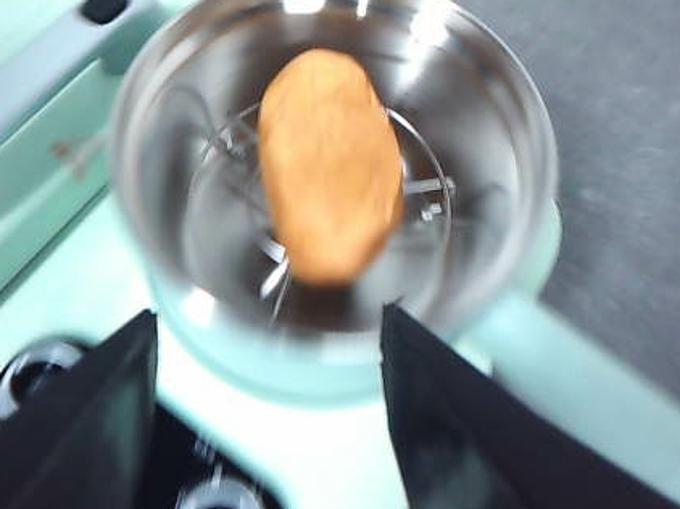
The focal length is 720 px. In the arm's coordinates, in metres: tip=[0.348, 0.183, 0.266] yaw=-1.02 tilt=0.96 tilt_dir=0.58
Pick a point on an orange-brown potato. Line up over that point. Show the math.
Orange-brown potato: pixel (331, 165)
Spot straight below the gripper: (282, 503)
Error right in the picture ≈ 0.019 m
Error up in the picture ≈ 0.092 m
Picture right, in the arm's axes = (cos(yaw), sin(yaw)) = (cos(-1.02), sin(-1.02)) = (0.523, -0.852)
Picture up, in the arm's axes = (-sin(yaw), cos(yaw)) = (0.852, 0.523)
Move = error right × picture right + error up × picture up = 0.019 × (0.523, -0.852) + 0.092 × (0.852, 0.523) = (0.088, 0.032) m
Goal = tip + move = (0.348, 0.183) + (0.088, 0.032) = (0.436, 0.215) m
Distance to move = √(0.088² + 0.032²) = 0.094 m
Lined up already (within 0.02 m)? 0.094 ≥ 0.02, so no
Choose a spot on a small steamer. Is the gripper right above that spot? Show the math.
Small steamer: pixel (479, 128)
Spot straight below the gripper: (282, 503)
Error right in the picture ≈ 0.074 m
Error up in the picture ≈ 0.115 m
Picture right, in the arm's axes = (cos(yaw), sin(yaw)) = (cos(-1.02), sin(-1.02)) = (0.523, -0.852)
Picture up, in the arm's axes = (-sin(yaw), cos(yaw)) = (0.852, 0.523)
Move = error right × picture right + error up × picture up = 0.074 × (0.523, -0.852) + 0.115 × (0.852, 0.523) = (0.137, -0.003) m
Goal = tip + move = (0.348, 0.183) + (0.137, -0.003) = (0.485, 0.180) m
Distance to move = √(0.137² + (-0.003)²) = 0.137 m
Lined up (within 0.02 m)? 0.137 ≥ 0.02, so no
